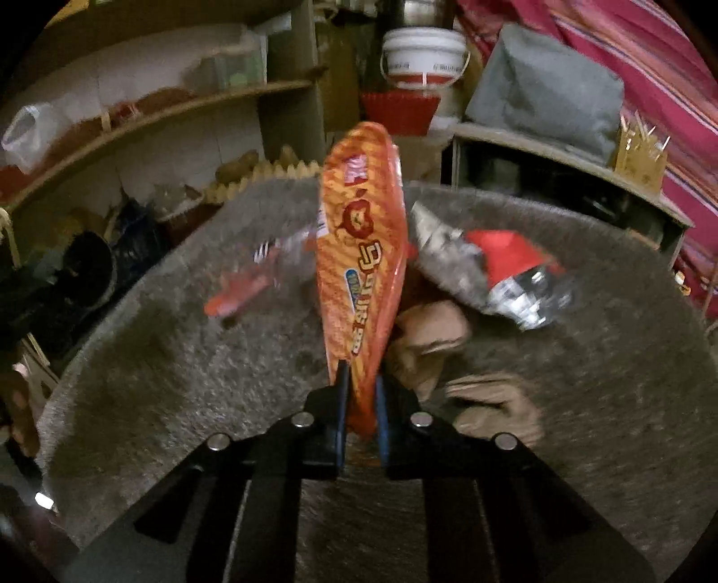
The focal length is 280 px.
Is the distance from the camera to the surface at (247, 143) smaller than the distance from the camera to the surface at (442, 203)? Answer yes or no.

No.

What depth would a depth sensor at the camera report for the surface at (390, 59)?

0.691 metres.

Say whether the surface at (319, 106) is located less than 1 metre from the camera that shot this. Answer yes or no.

Yes.

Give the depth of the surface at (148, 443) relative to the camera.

0.127 metres.

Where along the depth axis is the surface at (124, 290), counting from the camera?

0.393 metres.

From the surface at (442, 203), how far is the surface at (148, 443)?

0.393 metres.

